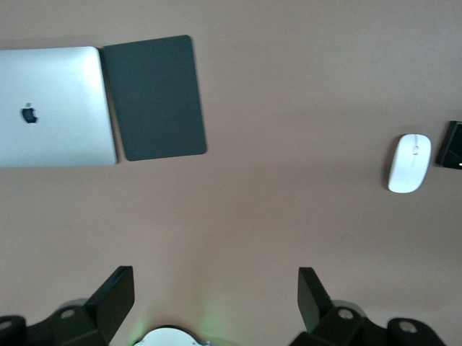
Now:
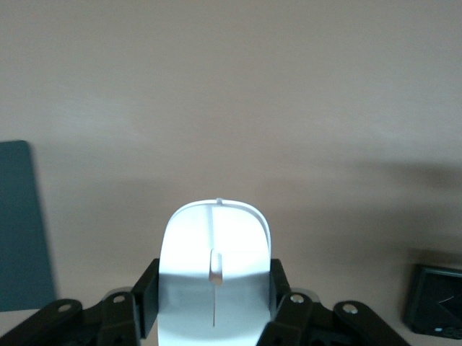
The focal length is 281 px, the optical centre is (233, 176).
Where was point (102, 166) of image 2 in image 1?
[241, 52]
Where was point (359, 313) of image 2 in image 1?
on the gripper
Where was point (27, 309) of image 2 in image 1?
[188, 154]
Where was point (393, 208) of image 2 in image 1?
[440, 80]
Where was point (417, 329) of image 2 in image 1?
[446, 164]
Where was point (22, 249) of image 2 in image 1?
[186, 113]
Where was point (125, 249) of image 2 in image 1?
[254, 112]
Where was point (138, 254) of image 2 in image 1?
[263, 116]
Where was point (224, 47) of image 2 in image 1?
out of view
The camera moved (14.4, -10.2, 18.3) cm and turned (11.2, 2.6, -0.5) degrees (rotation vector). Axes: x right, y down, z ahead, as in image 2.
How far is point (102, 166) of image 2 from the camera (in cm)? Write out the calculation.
Same point in image 1: (241, 52)
Lens distortion: small
Corrected for the turn = (241, 52) rotated by (-11.2, -2.6, 0.5) degrees = (229, 113)
Disparity in x = 229 − 102 = 127 px
Pixels from centre = 229 − 233 = -4 px
Depth = (focal length × move right − pixels from centre × move ahead) ÷ disparity = (281 × 14.4 − (-4) × 18.3) ÷ 127 = (4046.4 − (-73.2)) ÷ 127 = 4119.6 ÷ 127 = 32.4 cm
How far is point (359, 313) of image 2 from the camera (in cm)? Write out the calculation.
Same point in image 1: it moves with the camera, so can't triangulate
Depth ≈ 10.3 cm
